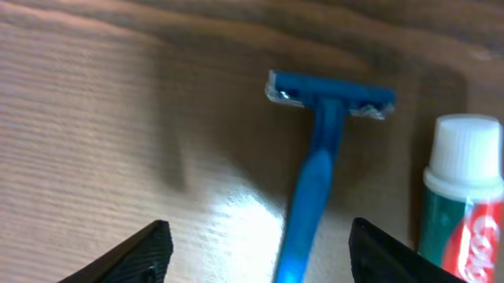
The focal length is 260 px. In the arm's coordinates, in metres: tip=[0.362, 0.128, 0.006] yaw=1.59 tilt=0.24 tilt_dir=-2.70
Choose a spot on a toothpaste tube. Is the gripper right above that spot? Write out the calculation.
Toothpaste tube: at (462, 178)
Where the gripper would land: (255, 209)
Offset right in the picture ≈ 0.068 m
Offset up in the picture ≈ 0.025 m
Picture right, in the arm's axes = (cos(yaw), sin(yaw)) = (cos(1.59), sin(1.59)) = (-0.019, 1.000)
Picture up, in the arm's axes = (-sin(yaw), cos(yaw)) = (-1.000, -0.019)
Move = offset right × picture right + offset up × picture up = 0.068 × (-0.019, 1.000) + 0.025 × (-1.000, -0.019) = (-0.026, 0.068) m
Target = tip + move = (0.362, 0.128) + (-0.026, 0.068) = (0.336, 0.196) m
Length of the move = √((-0.026)² + 0.068²) = 0.073 m
Lined up (within 0.02 m)? 0.073 ≥ 0.02, so no
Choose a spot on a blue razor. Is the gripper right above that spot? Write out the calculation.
Blue razor: at (336, 98)
Where the gripper would land: (255, 209)
Offset right in the picture ≈ 0.028 m
Offset up in the picture ≈ 0.048 m
Picture right, in the arm's axes = (cos(yaw), sin(yaw)) = (cos(1.59), sin(1.59)) = (-0.019, 1.000)
Picture up, in the arm's axes = (-sin(yaw), cos(yaw)) = (-1.000, -0.019)
Move = offset right × picture right + offset up × picture up = 0.028 × (-0.019, 1.000) + 0.048 × (-1.000, -0.019) = (-0.049, 0.027) m
Target = tip + move = (0.362, 0.128) + (-0.049, 0.027) = (0.313, 0.155) m
Length of the move = √((-0.049)² + 0.027²) = 0.056 m
Lined up (within 0.02 m)? 0.056 ≥ 0.02, so no
